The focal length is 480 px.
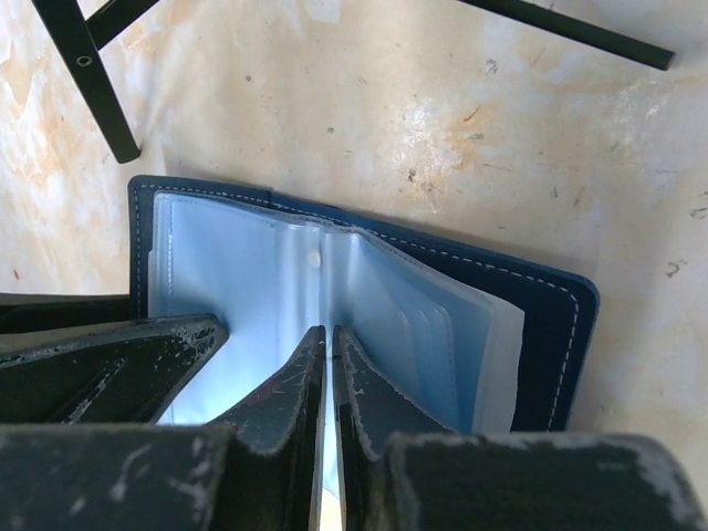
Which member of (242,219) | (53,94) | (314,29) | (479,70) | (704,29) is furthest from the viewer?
(53,94)

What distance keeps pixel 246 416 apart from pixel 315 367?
0.101 feet

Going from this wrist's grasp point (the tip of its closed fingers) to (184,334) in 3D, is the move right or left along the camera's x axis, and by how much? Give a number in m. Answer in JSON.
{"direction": "left", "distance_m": 0.051}

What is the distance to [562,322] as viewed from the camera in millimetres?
107

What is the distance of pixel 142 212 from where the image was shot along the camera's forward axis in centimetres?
17.2

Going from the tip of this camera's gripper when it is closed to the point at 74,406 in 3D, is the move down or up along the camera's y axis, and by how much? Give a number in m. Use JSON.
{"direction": "down", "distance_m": 0.023}

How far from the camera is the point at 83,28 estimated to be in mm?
127

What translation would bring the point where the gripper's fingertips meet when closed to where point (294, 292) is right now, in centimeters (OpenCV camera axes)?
(-1.2, -1.3, 0.4)

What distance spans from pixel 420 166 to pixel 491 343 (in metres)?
0.047

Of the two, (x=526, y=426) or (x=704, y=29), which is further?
(x=526, y=426)

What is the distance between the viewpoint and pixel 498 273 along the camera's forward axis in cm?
11.4

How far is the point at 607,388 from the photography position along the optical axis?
0.354ft

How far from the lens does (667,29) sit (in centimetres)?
8.4

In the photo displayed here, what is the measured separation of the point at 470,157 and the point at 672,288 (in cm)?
5.0

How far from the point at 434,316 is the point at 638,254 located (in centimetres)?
4.8

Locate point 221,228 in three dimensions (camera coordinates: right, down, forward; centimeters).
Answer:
(-4.5, -1.2, 16.1)

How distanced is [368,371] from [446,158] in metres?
0.054

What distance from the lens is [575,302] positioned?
0.343ft

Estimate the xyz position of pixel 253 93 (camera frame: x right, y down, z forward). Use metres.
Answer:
(-0.031, -0.054, 0.149)

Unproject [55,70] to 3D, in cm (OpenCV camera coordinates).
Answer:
(-14.2, -9.3, 22.3)

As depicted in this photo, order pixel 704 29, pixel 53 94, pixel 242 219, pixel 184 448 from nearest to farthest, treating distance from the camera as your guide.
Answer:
pixel 184 448 < pixel 704 29 < pixel 242 219 < pixel 53 94

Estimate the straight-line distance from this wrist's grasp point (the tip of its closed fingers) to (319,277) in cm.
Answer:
1.8

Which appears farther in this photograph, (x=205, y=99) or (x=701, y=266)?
(x=205, y=99)

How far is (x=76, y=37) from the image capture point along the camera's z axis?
12.9 centimetres

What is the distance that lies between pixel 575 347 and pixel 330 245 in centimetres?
7.0

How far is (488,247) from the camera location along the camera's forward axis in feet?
0.381

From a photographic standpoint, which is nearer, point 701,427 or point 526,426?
point 701,427
